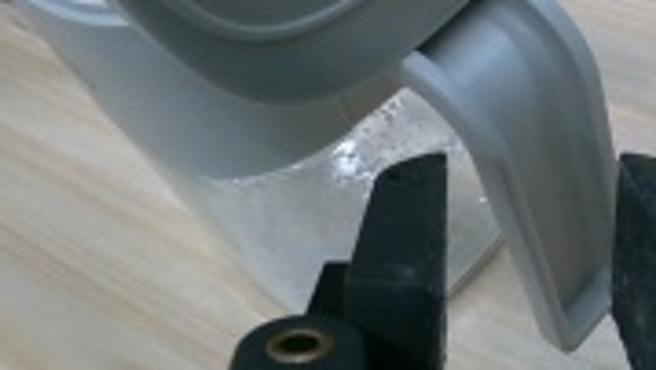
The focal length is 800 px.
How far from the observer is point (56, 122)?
270mm

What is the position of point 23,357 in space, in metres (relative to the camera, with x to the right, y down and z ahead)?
(-0.075, 0.043, 0.218)

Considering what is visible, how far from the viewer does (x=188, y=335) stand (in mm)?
204

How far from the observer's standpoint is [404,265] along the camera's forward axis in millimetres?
77

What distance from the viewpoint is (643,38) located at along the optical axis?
212 mm

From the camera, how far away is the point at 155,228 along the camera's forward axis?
22.9cm

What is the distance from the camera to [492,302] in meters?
0.181

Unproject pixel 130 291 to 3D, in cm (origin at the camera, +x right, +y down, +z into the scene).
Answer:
(-5.0, 2.7, 21.9)

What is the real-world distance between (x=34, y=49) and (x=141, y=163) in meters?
0.081

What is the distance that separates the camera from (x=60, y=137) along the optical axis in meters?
0.265

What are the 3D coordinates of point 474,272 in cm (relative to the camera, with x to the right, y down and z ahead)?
(3.5, 2.1, 18.6)

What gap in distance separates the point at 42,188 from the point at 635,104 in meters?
0.174

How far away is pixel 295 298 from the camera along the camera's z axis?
19.6cm

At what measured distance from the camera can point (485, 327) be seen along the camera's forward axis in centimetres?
17.9
